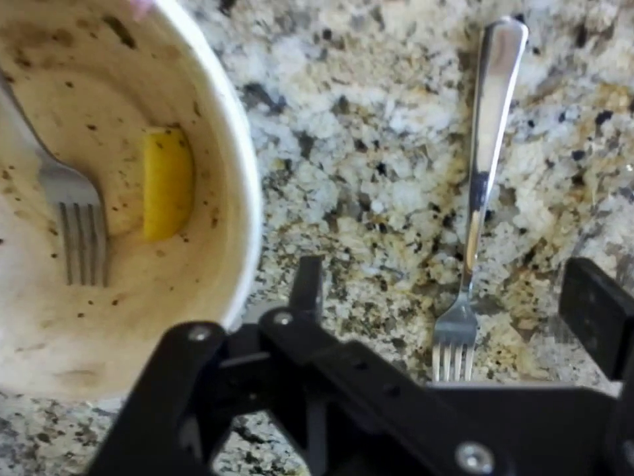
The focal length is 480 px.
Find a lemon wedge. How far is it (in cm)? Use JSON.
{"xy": [166, 186], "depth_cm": 22.8}
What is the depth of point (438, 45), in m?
0.22
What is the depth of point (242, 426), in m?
0.32
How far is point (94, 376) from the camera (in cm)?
24.1
